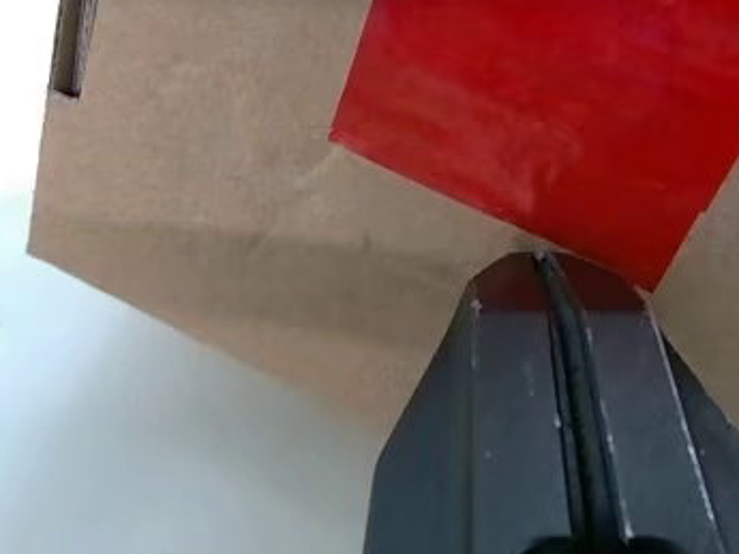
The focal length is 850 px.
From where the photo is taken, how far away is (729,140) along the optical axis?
8.5 centimetres

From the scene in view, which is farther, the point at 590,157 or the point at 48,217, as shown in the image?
the point at 48,217

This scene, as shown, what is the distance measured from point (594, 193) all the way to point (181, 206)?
0.180 ft

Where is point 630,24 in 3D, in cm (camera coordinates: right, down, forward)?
(2.7, -2.6, 8.4)

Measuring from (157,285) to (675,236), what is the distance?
0.071 m

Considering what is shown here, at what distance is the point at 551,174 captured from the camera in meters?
0.094

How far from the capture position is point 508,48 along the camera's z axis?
0.091 meters

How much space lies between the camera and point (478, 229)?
0.098m

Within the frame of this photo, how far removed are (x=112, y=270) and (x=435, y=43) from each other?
0.195ft

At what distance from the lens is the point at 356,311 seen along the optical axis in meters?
0.108

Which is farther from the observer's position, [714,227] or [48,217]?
[48,217]

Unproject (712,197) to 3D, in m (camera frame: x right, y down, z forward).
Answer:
(0.037, -0.009, 0.088)

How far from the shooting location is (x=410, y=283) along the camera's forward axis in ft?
0.339

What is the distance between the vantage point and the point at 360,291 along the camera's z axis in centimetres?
10.7

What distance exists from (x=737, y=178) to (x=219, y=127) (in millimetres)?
63

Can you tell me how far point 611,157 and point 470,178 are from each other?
0.017 m

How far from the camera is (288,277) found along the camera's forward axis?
111mm

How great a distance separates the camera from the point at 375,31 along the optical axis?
9.7 cm

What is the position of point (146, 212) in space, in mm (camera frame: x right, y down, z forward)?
(-30, -9, 118)
